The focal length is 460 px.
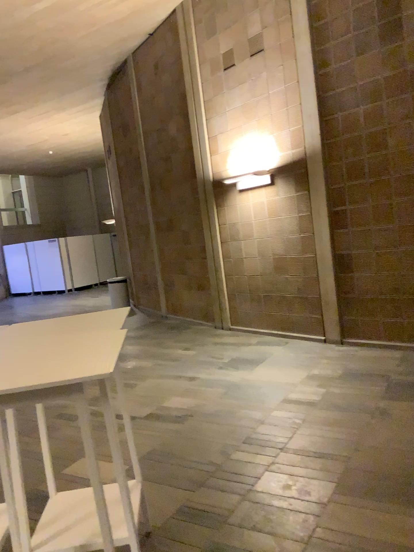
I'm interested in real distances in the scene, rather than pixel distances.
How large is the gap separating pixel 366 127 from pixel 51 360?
4.44 meters

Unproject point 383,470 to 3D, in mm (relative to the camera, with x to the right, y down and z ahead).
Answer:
(1043, 1174, 2684)

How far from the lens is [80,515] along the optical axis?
2.07m

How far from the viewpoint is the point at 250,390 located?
4.23 m

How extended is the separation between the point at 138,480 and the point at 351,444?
5.01 ft

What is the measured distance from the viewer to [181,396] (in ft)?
14.0

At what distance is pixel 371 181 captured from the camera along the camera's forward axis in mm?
4887

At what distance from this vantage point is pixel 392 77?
15.0ft

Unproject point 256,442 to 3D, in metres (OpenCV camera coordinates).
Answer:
(0.35, 1.21, 3.21)

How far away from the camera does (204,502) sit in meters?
2.58

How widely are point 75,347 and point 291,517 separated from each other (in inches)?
61.5

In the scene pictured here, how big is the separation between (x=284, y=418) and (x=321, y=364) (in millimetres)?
1304

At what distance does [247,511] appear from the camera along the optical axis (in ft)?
8.05

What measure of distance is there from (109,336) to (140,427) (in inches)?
91.3

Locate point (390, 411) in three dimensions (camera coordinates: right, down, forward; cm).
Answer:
(138, 106, 343)

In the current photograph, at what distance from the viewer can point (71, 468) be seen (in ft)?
9.31

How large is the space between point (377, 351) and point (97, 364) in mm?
4233

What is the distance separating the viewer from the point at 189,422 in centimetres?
367
